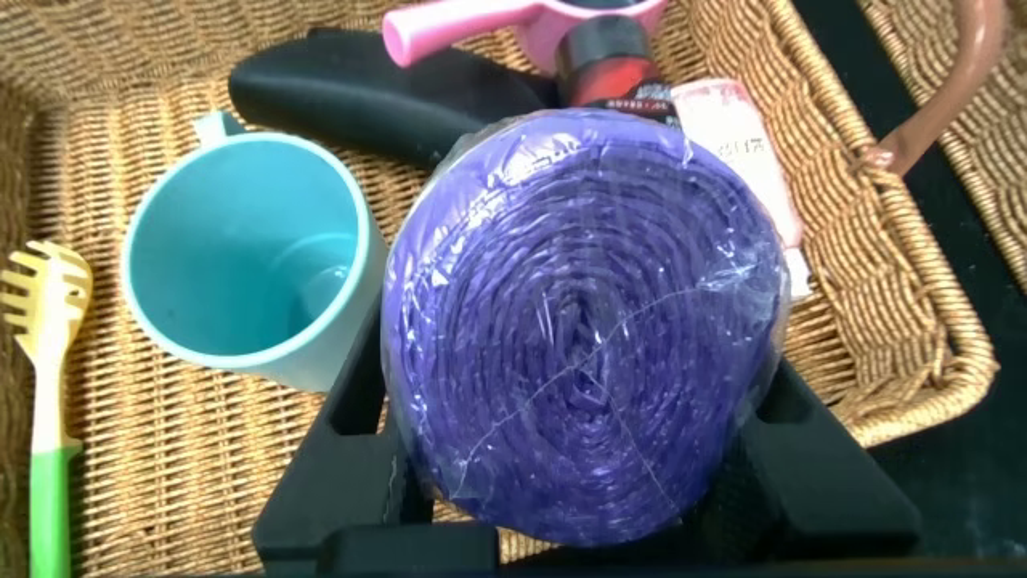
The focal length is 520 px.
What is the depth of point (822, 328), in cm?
24.4
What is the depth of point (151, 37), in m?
0.281
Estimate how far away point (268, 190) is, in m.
0.197
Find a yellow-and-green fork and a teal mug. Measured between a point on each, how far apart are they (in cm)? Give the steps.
Yellow-and-green fork: pixel (45, 400), depth: about 23.0 cm
Teal mug: pixel (241, 264), depth: about 21.5 cm
Offset across the image: about 11.4 cm
Depth offset = 23.0 - 21.5 = 1.5 cm
Total distance = sqrt(offset across the image^2 + depth offset^2) = sqrt(11.4^2 + 1.5^2) = 11.5 cm
